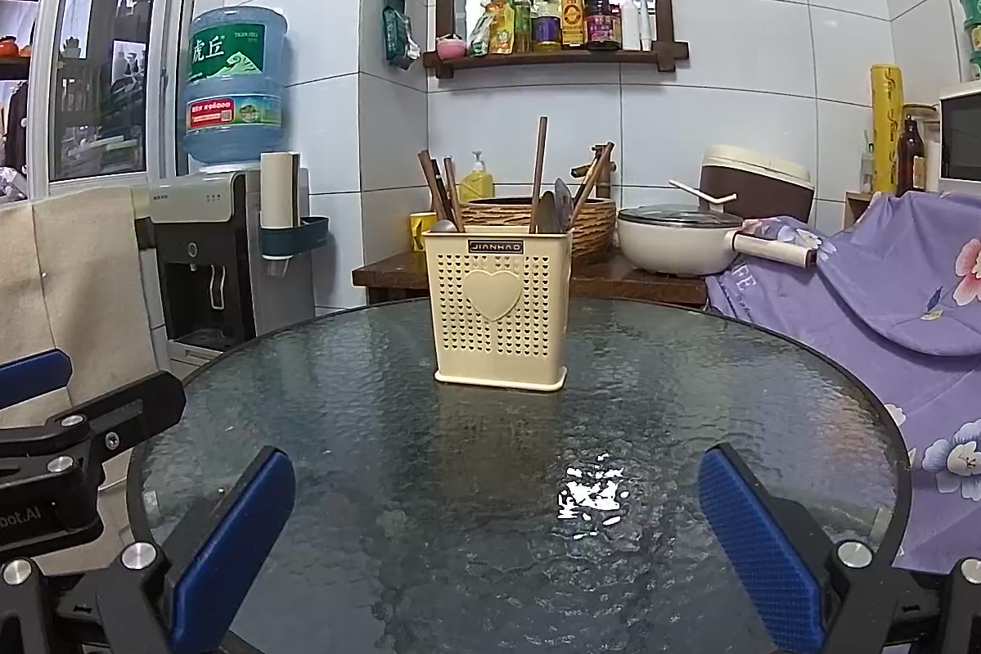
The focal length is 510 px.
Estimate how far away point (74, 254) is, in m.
0.844
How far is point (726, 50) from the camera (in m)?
1.205
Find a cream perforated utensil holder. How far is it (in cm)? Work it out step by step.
Pixel: (497, 285)
Edge pixels: (490, 385), (497, 227)
Apparent size = √((497 − 490)² + (385 − 227)²) = 158 px
Actual size ≈ 16.1 cm
Depth = focal length × actual size ÷ apparent size = 510 × 16.1 ÷ 158 = 52.0 cm
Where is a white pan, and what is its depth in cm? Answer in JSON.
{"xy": [669, 241], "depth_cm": 96.2}
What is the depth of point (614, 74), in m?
1.319
